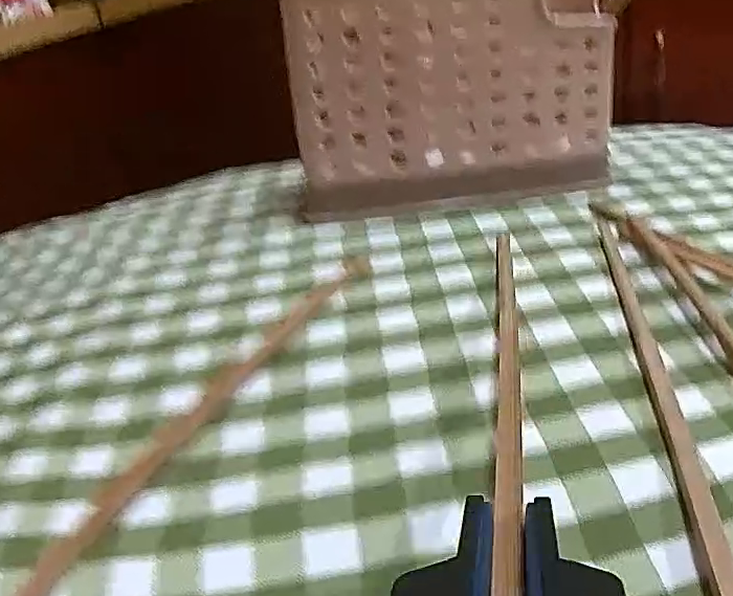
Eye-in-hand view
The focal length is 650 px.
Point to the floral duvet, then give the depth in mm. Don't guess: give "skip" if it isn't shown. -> skip
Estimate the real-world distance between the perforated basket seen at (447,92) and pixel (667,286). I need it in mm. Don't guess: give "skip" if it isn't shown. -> 155
